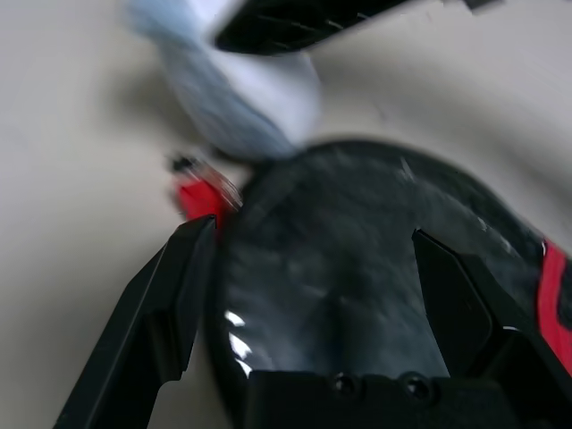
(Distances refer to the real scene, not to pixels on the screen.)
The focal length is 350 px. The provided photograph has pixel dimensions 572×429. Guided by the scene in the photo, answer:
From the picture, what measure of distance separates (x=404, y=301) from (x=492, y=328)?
10.7 cm

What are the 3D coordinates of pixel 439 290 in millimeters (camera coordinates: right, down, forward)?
(46, 22, 105)

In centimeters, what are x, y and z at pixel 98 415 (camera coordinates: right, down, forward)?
(-3.0, 3.2, 5.7)

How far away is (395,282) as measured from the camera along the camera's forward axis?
0.617ft

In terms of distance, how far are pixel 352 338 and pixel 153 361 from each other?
11.2 cm

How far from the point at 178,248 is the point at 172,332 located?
0.02 meters

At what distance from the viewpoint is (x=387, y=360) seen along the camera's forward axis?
168 millimetres

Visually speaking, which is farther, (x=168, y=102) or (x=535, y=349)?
(x=168, y=102)

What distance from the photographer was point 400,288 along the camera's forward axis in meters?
0.19

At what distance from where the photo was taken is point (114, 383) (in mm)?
62

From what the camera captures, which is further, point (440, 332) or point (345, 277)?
point (345, 277)

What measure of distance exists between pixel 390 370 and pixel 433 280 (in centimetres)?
7.7

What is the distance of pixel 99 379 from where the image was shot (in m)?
0.06

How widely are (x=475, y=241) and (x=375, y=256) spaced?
66mm

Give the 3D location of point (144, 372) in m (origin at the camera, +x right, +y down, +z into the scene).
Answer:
(-0.030, 0.034, 0.075)

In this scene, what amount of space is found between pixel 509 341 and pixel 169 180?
0.17 m

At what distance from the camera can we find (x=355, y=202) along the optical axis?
0.667ft

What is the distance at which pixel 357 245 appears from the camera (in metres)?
0.19

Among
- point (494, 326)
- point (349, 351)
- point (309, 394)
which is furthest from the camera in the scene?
point (349, 351)

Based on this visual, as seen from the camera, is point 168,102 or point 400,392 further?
point 168,102

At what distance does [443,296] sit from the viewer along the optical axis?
0.337 ft

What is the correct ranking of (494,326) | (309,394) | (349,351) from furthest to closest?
1. (349,351)
2. (494,326)
3. (309,394)

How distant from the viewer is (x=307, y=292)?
0.17 metres
